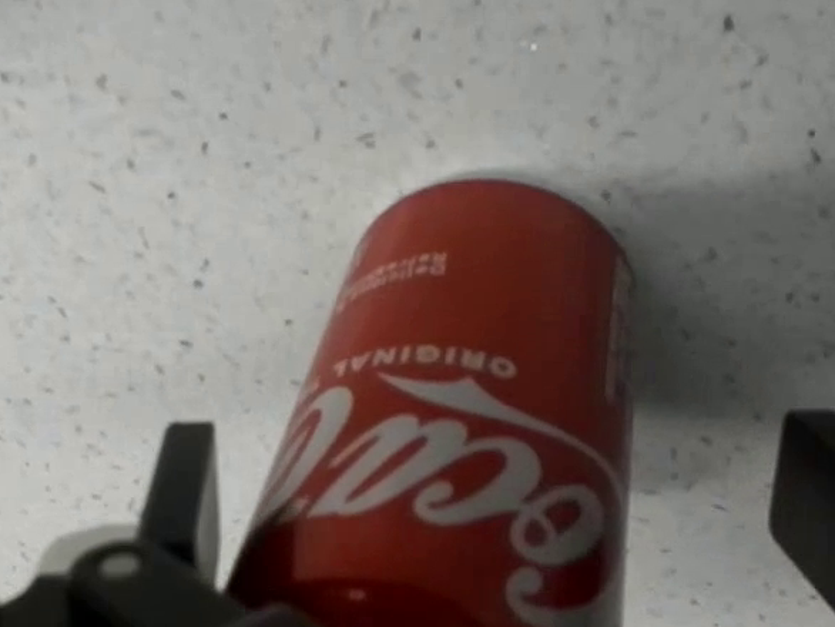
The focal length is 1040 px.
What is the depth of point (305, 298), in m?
0.229
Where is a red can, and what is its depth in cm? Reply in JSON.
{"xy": [439, 522], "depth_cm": 13.4}
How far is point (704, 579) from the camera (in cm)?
25.4
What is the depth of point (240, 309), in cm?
23.6
